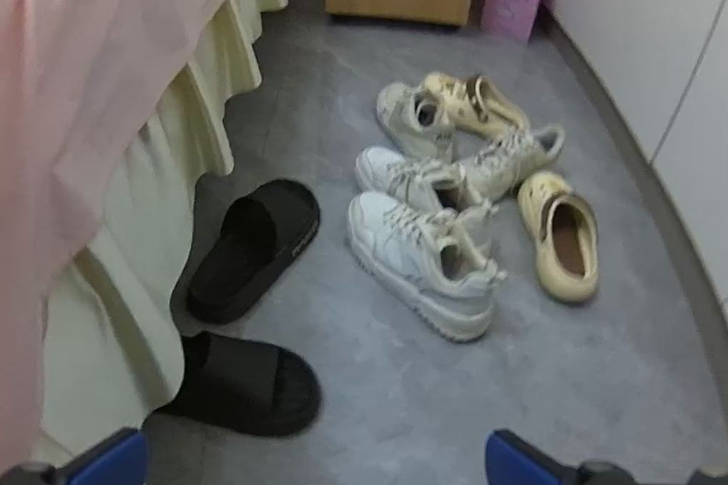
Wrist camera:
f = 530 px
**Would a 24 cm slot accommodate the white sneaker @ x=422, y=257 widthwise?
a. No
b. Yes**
b.

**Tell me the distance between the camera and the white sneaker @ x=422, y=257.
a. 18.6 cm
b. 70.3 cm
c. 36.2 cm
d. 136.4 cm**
b.

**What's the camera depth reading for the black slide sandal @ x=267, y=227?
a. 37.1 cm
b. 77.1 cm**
b.

